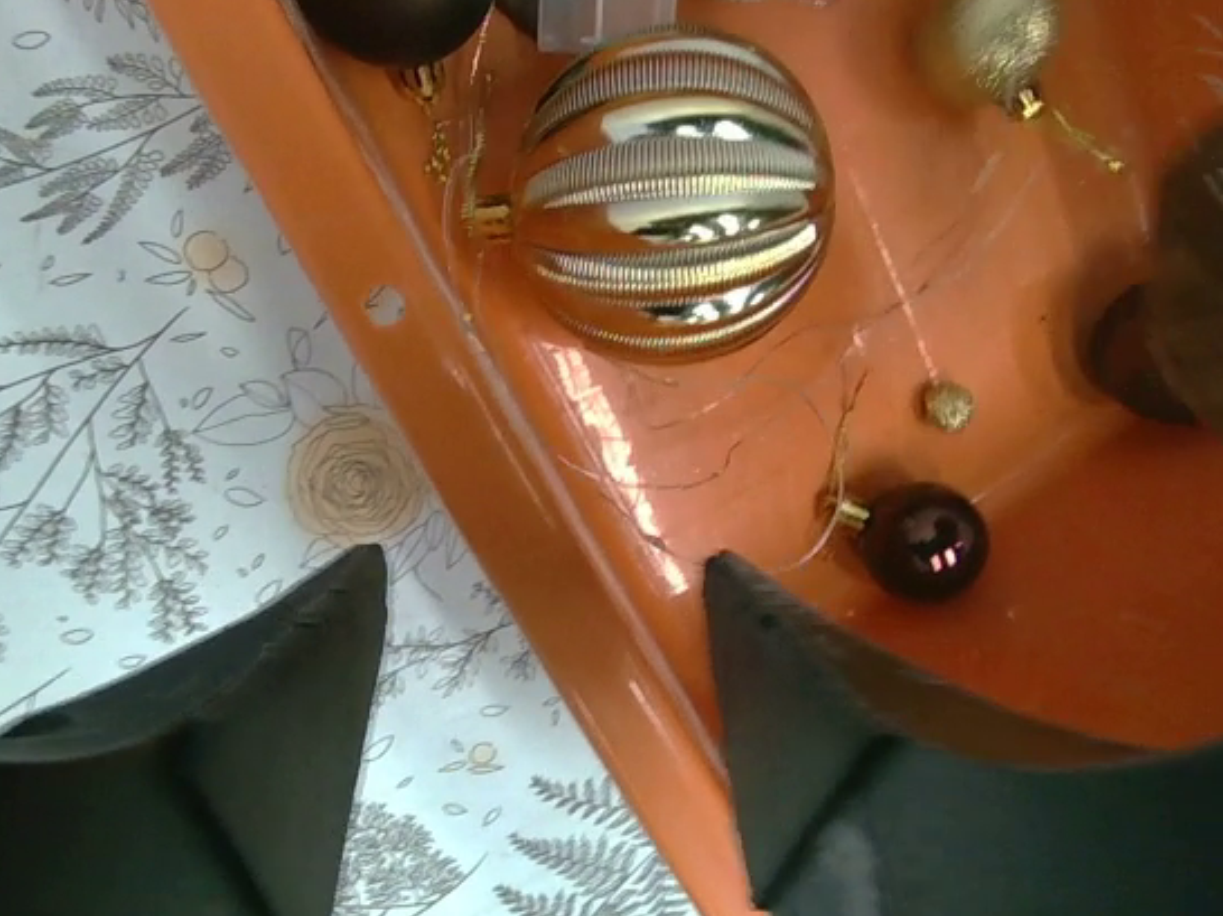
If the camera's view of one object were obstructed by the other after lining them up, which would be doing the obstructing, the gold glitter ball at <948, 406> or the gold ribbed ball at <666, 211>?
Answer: the gold ribbed ball
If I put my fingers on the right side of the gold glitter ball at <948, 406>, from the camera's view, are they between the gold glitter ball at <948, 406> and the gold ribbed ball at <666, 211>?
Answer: no
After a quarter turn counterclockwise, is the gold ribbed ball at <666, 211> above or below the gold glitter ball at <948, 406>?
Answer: below
